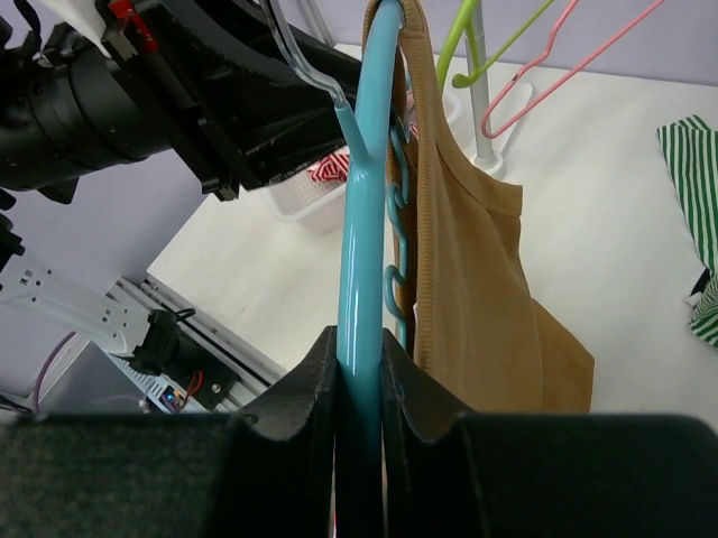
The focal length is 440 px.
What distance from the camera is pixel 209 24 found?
17.4cm

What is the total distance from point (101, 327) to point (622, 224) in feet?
2.322

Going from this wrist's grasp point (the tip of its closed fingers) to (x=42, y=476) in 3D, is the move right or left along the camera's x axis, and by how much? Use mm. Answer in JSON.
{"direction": "left", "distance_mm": 21}

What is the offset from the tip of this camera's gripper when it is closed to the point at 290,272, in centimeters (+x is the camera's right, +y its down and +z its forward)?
(-12.5, -2.1, 61.2)

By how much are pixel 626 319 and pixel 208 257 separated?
70.7cm

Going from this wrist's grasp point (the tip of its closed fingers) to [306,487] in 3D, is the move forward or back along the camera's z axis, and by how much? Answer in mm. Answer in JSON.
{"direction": "back", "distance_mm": 93}

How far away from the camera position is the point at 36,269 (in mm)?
479

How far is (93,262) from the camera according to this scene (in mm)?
855

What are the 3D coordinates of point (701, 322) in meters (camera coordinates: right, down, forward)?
(0.383, 0.055, 0.491)

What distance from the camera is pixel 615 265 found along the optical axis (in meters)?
0.581

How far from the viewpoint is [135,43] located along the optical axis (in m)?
0.164

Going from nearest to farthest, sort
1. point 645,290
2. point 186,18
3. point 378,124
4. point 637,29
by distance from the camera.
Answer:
point 378,124 → point 186,18 → point 645,290 → point 637,29

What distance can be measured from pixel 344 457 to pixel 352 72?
19.3 centimetres

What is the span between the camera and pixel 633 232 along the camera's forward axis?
595 mm

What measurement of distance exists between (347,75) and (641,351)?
0.491 metres

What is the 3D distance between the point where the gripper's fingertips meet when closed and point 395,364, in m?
0.048

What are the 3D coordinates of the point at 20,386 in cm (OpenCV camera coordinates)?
(-64.9, 21.3, 82.2)

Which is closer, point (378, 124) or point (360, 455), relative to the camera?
point (360, 455)

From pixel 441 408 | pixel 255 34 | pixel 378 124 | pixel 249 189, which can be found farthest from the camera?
pixel 249 189

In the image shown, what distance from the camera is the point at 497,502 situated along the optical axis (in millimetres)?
30

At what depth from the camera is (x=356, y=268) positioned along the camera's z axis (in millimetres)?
116

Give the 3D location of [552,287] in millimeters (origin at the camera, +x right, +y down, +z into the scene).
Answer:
(257, 19, 595)

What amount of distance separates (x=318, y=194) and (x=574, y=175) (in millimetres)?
437

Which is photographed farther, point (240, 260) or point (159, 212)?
point (159, 212)

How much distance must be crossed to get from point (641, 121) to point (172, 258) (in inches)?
34.28

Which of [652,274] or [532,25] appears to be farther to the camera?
[532,25]

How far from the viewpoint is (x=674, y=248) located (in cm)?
56.6
